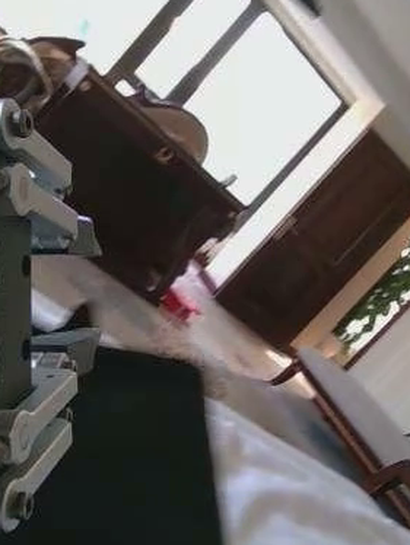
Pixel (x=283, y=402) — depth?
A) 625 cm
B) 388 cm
B)
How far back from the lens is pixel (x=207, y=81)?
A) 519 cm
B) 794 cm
A)
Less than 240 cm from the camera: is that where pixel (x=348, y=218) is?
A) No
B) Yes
A)
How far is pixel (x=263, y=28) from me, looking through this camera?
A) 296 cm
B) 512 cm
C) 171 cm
B)
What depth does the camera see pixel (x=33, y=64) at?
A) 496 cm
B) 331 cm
B)
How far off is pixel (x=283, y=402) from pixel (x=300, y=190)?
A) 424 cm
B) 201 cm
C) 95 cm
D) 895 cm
B)
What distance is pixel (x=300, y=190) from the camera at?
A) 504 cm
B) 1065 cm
A)
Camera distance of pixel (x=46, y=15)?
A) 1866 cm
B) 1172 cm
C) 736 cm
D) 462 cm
D)
